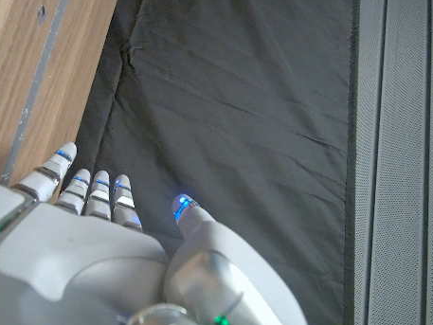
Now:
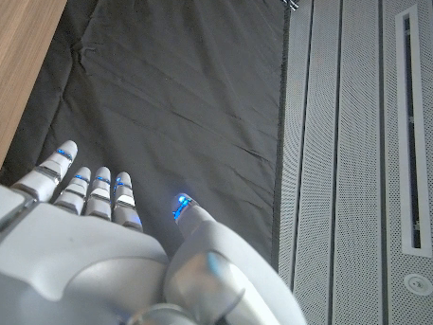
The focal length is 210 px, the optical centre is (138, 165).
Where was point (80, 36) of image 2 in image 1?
[128, 37]
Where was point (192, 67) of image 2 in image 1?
[243, 53]
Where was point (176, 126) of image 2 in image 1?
[228, 117]
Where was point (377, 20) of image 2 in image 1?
out of view
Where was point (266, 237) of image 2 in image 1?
[337, 234]
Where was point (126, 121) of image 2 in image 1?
[176, 116]
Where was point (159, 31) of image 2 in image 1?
[205, 20]
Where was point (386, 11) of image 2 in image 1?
out of view
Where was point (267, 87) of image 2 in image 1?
[333, 64]
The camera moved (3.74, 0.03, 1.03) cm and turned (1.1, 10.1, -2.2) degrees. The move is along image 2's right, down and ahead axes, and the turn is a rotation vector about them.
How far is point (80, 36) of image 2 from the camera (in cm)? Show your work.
Match in image 1: (128, 37)
Lens distortion: small, but non-square pixels can throw off triangulation
Depth ≈ 55.8 cm
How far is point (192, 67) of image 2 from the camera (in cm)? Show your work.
Match in image 1: (243, 53)
Lens distortion: small, but non-square pixels can throw off triangulation
Depth ≈ 70.0 cm
